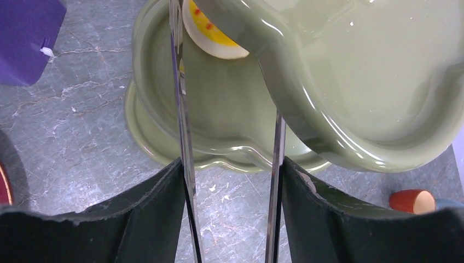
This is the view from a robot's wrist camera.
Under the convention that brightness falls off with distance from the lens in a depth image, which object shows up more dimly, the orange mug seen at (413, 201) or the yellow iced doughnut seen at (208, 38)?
the orange mug
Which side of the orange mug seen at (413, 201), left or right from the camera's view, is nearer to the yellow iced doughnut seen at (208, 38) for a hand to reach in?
left
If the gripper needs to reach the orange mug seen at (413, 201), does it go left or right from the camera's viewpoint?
right
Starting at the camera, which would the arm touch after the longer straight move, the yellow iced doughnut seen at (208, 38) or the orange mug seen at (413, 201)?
the orange mug
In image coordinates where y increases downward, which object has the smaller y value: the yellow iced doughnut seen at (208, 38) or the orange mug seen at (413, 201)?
the yellow iced doughnut
